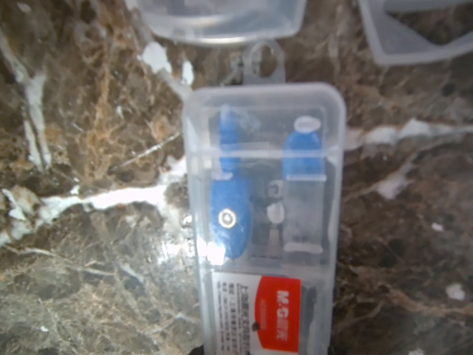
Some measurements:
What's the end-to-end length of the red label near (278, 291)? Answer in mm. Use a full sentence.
Based on the photo, the length of the red label near (278, 291) is estimated at 22 mm.
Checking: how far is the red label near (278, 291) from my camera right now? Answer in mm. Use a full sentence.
The red label near (278, 291) has a depth from the camera of 71 mm.
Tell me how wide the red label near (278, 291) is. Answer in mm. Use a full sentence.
Side to side, the width of the red label near (278, 291) is about 13 mm.
